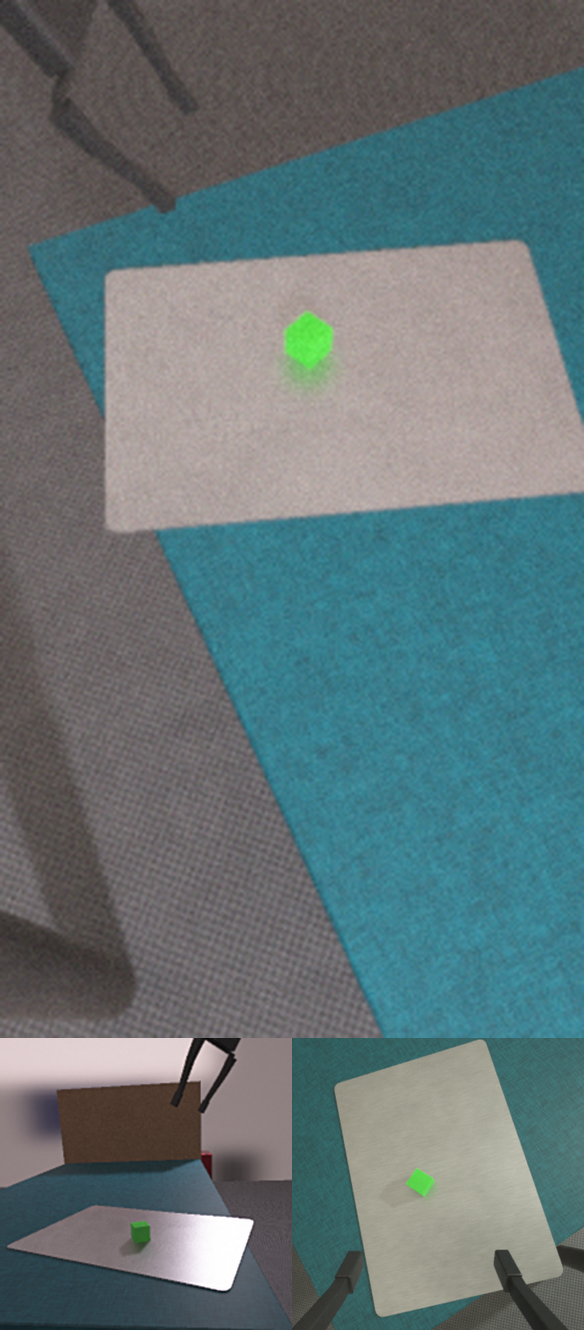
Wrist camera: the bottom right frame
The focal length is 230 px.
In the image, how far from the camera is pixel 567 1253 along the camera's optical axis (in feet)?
3.356

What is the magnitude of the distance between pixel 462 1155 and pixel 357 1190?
20.0 cm

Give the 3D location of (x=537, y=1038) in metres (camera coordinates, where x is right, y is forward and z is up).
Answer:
(0.186, 0.443, 0.272)

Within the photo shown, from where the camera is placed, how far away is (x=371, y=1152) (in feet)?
1.411

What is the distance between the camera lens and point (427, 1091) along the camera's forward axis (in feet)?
1.446

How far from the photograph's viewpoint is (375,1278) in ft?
1.285

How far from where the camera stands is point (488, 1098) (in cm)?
42.8

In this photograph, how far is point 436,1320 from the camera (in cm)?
37.6

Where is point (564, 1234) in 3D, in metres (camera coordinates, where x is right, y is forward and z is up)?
(0.201, 0.382, -0.081)

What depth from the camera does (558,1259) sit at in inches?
14.72

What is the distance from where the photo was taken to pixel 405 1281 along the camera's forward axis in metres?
0.387

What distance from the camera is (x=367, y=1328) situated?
38.2cm

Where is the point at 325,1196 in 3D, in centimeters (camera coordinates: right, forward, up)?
(-20.9, 42.6, -2.3)
